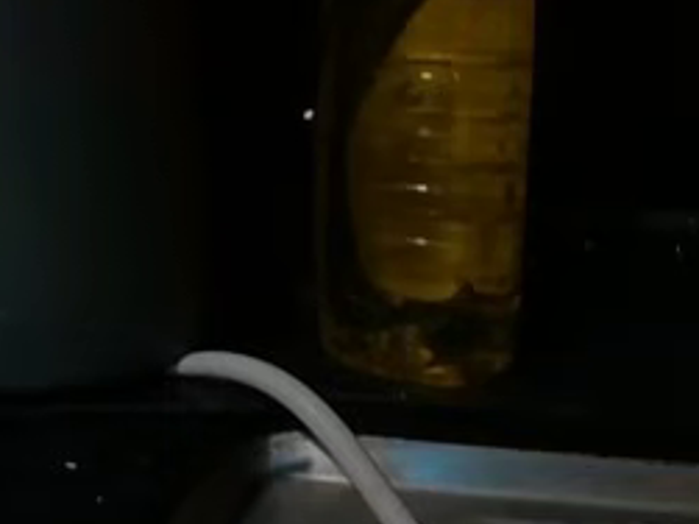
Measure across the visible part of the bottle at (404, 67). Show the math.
True span ≈ 7.7 cm
Opposite edges: (326, 64), (529, 74)
Span in the image = sqrt((529 - 326)^2 + (74 - 64)^2) = 203 px
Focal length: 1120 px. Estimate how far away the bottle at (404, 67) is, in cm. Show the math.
Depth = focal length * true span / span in the image = 1120 * 7.7 / 203 = 42.5 cm
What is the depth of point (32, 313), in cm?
39.8
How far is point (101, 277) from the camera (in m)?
0.400
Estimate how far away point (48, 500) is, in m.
0.347
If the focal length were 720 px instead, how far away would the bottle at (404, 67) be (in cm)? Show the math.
Depth = focal length * true span / span in the image = 720 * 7.7 / 203 = 27.3 cm
